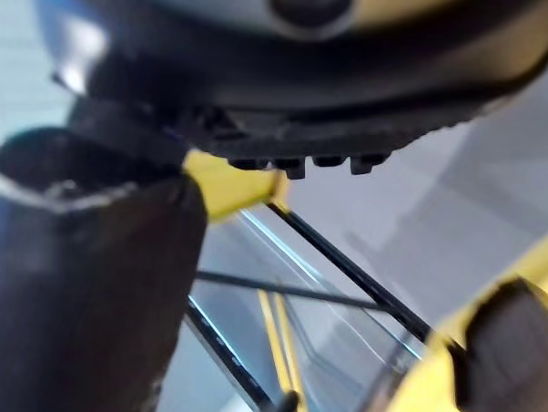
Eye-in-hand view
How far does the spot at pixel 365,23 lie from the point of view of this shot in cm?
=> 4
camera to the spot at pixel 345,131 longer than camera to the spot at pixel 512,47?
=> yes
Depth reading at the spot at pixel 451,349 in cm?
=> 39
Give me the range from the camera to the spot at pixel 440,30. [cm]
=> 4
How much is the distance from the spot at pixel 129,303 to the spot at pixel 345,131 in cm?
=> 6
